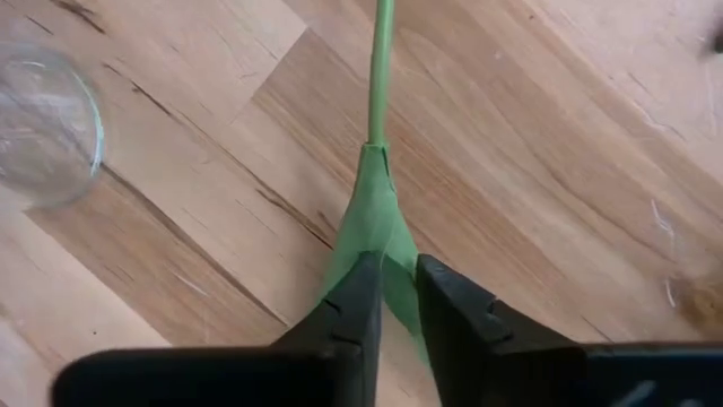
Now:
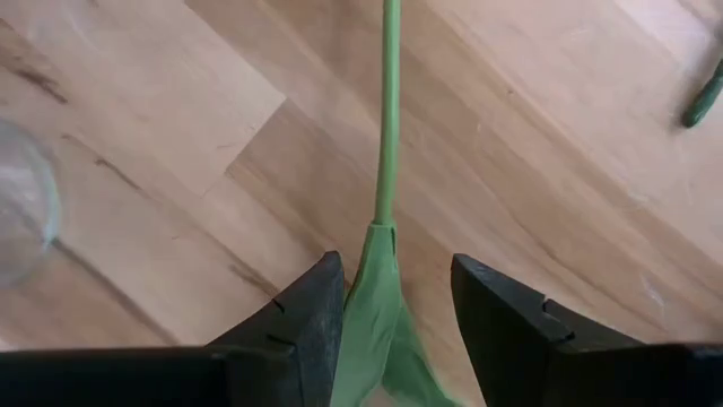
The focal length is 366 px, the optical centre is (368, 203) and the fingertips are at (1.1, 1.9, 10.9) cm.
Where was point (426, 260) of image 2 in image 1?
[439, 186]
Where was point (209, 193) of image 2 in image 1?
[236, 120]
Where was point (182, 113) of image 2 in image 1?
[209, 42]
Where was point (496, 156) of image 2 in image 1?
[513, 84]
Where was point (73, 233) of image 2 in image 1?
[117, 156]
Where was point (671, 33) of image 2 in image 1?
out of view
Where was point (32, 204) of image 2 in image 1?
[81, 133]
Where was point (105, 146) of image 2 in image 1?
[140, 75]
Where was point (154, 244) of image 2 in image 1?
[187, 169]
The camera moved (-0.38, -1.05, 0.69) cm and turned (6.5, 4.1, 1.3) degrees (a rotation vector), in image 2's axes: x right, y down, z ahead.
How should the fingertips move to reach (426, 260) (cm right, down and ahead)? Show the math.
In image 1: (439, 186)
Lens distortion: small
With the camera's turn undone = (439, 186) rotated by (-6.5, -4.1, -1.3) degrees = (412, 226)
Shift in y = 226 - 260 = -34 px
Pixels from centre = 226 - 203 = 23 px
Depth = (focal length × move down - pixels from centre × move ahead) / shift = (366 × (-1.05) - 23 × 0.69) / (-34) = (-384.3 - 15.87) / (-34) = -400.17 / (-34) = 11.8 cm
Right of the camera = (x - centre x) × depth / focal length = (426 - 368) × 11.8 / 366 = 1.9 cm
Down from the camera = (y - centre y) × depth / focal length = (260 - 203) × 11.8 / 366 = 1.8 cm
Offset = (right, down, depth) - fingertips = (1.9, 1.8, 11.8) - (1.1, 1.9, 10.9) = (0.8, -0.1, 0.9) cm
Between the fingers? maybe
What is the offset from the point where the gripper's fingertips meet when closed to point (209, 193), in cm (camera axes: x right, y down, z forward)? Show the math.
In image 1: (236, 120)
Lens distortion: small
With the camera's turn undone = (236, 120) rotated by (-6.5, -4.1, -1.3) degrees = (207, 164)
Shift in y = 164 - 193 = -29 px
Pixels from centre = 164 - 203 = -39 px
Depth = (focal length × move down - pixels from centre × move ahead) / shift = (366 × (-1.05) - (-39) × 0.69) / (-29) = (-384.3 - (-26.91)) / (-29) = -357.39 / (-29) = 12.3 cm
Right of the camera = (x - centre x) × depth / focal length = (209 - 368) × 12.3 / 366 = -5.3 cm
Down from the camera = (y - centre y) × depth / focal length = (193 - 203) × 12.3 / 366 = -0.3 cm
Offset = (right, down, depth) - fingertips = (-5.3, -0.3, 12.3) - (1.1, 1.9, 10.9) = (-6.4, -2.2, 1.4) cm
Between the fingers? no
